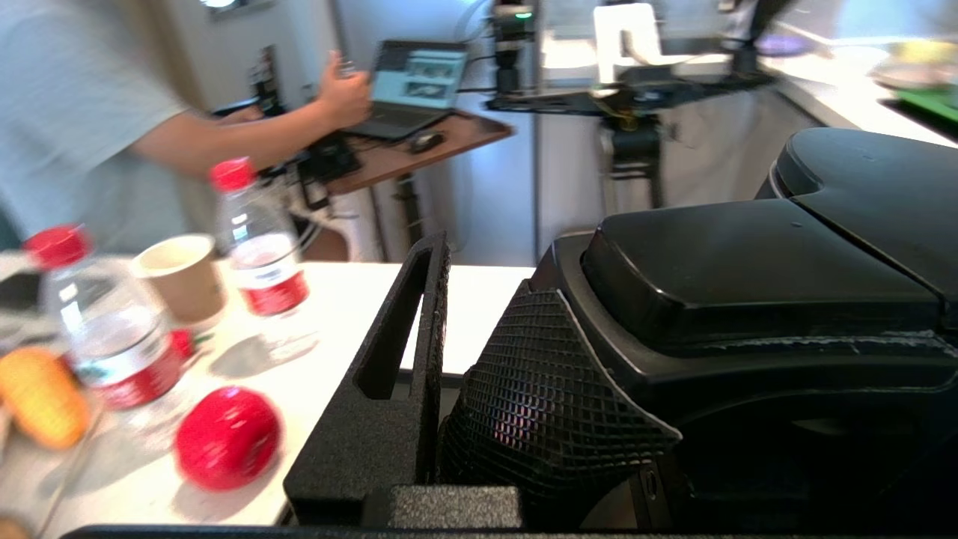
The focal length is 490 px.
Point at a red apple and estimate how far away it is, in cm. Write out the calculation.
Location: (227, 435)
Edge pixels: (195, 407), (261, 473)
Span in pixels = √((261 - 195)² + (473 - 407)²) = 93 px
Physical span ≈ 7.3 cm
Depth = focal length × physical span / span in pixels = 490 × 7.3 / 93 = 38.5 cm
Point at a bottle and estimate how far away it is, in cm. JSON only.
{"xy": [257, 238], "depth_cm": 45.4}
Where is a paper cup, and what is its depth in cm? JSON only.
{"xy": [174, 266], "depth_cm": 54.7}
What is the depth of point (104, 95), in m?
0.648
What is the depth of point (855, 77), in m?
1.325
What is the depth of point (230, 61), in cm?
284.1
